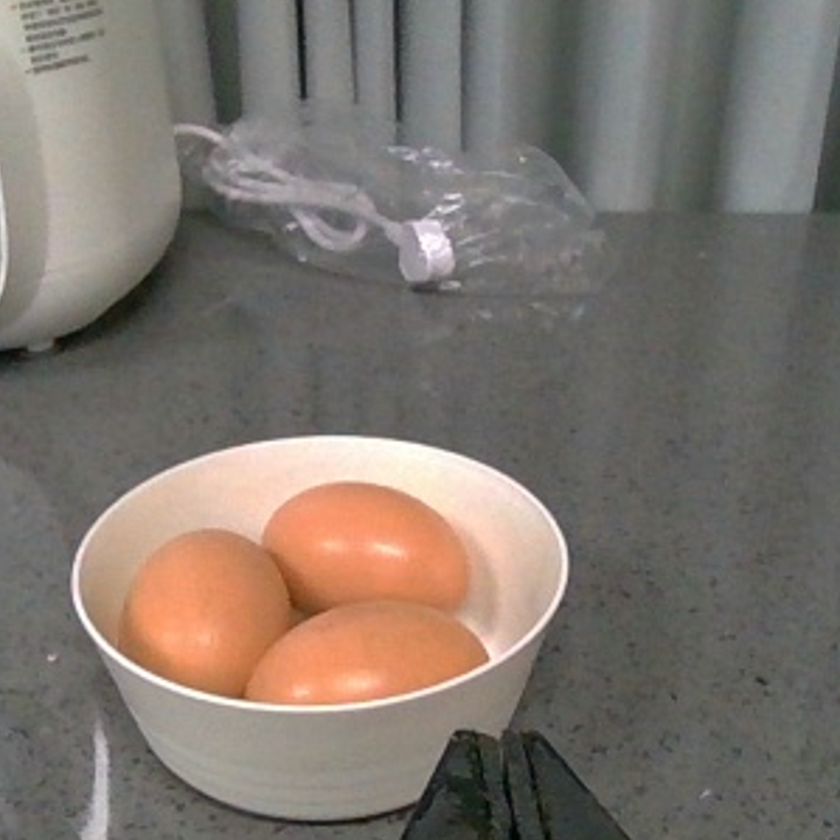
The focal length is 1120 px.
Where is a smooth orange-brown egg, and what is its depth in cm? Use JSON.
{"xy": [372, 650], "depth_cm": 24.1}
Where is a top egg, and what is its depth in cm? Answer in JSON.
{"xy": [349, 540], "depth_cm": 29.0}
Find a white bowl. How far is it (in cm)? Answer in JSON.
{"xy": [341, 762], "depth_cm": 23.3}
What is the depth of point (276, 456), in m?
0.316
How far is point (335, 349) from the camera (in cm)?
50.7
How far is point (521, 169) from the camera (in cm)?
58.0
